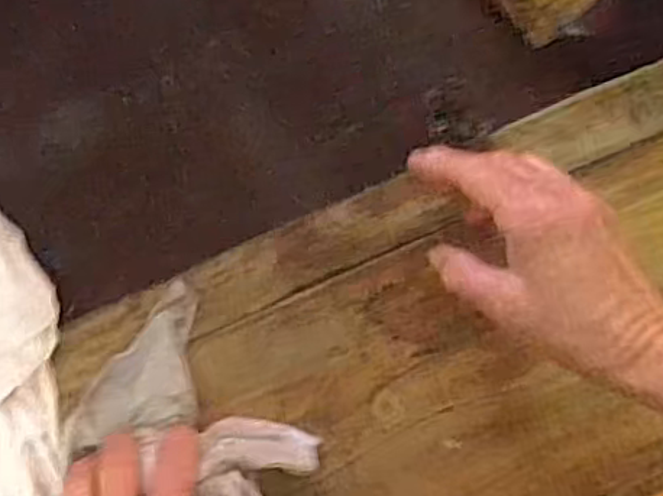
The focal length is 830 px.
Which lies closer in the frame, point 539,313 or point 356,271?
point 539,313

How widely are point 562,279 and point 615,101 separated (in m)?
0.229

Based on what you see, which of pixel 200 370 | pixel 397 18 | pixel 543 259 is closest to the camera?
pixel 543 259

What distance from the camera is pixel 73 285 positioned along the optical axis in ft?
1.709

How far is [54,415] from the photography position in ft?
1.495

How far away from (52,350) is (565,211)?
283 mm

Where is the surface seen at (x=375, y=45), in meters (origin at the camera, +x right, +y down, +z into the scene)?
(0.029, -0.136, 0.556)

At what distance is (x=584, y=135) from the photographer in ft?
1.822

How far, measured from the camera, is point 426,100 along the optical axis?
52.6cm

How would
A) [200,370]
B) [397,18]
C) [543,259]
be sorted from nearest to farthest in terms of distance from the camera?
[543,259], [200,370], [397,18]

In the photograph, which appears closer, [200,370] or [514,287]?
[514,287]

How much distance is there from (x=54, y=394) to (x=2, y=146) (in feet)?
0.578

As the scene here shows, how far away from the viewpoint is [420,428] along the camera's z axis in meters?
0.486

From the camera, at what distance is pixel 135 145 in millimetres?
557

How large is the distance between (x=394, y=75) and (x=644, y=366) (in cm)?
25.7

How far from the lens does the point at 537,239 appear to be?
0.386m

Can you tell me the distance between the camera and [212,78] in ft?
1.867

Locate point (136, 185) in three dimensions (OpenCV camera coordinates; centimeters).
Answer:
(-13.2, -4.2, 55.3)

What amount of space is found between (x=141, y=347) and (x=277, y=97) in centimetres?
20.0

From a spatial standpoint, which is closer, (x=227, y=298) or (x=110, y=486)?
(x=110, y=486)

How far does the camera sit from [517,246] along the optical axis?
393 millimetres

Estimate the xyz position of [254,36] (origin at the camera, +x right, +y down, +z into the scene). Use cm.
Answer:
(-5.4, -14.8, 56.9)

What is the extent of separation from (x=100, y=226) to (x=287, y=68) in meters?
0.167
